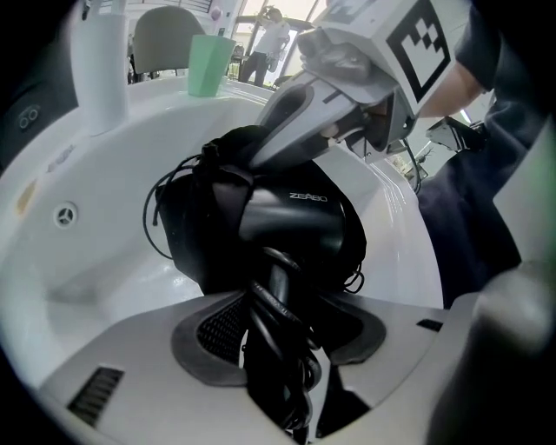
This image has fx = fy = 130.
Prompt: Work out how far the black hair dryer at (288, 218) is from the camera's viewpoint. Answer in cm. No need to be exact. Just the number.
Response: 10

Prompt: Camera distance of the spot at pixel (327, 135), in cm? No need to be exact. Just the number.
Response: 8

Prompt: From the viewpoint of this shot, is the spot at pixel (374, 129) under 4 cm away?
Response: Nope.

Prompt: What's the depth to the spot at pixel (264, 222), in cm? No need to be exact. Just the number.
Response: 11

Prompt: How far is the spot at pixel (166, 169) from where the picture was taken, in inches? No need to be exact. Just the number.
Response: 5

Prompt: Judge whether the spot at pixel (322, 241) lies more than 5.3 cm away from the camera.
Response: Yep.

